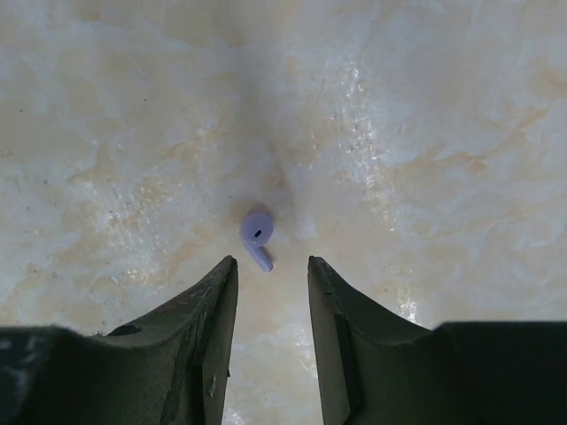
[INFO] farther one between the spot at pixel (272, 15) and the spot at pixel (297, 218): spot at pixel (297, 218)
[INFO] camera range to the spot at pixel (560, 161) (cm): 16.2
[INFO] deeper object, the spot at pixel (169, 392) vs the spot at pixel (97, 203): spot at pixel (97, 203)
[INFO] lens-to-spot at pixel (448, 17) distance (cm): 13.7
[INFO] the spot at pixel (97, 203) to the spot at pixel (190, 88) straight line (cm): 7.2
[INFO] the spot at pixel (190, 88) range from camera (cm): 14.5
